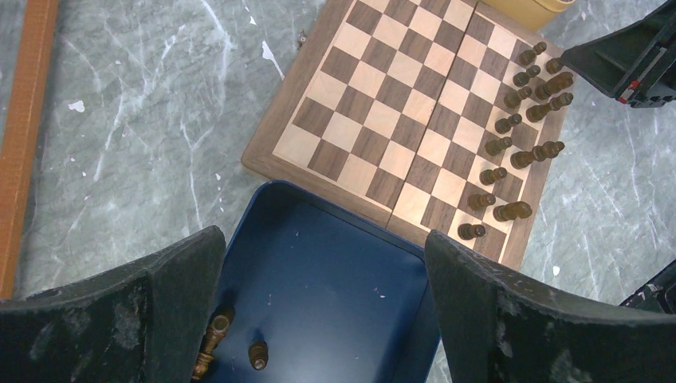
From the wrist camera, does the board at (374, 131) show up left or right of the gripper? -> Right!
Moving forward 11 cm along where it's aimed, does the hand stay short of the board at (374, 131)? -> Yep.
